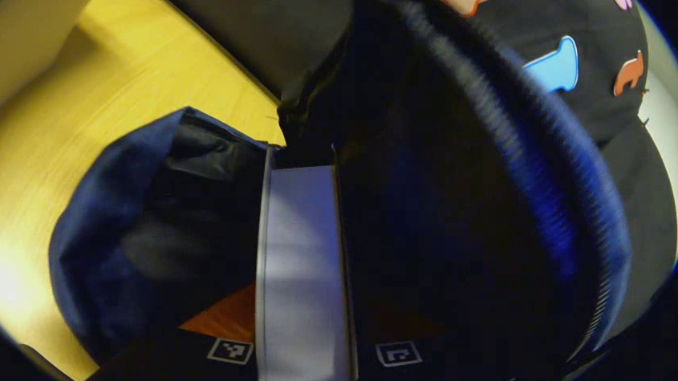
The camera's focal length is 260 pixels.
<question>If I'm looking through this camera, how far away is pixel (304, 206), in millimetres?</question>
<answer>94</answer>
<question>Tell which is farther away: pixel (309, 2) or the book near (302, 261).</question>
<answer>pixel (309, 2)</answer>
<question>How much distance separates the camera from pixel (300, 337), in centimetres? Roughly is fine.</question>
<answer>7</answer>
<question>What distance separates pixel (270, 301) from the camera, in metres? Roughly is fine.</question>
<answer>0.07</answer>
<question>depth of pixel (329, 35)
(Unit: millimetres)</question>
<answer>287</answer>
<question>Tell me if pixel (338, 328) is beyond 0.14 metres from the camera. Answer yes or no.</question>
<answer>No.</answer>
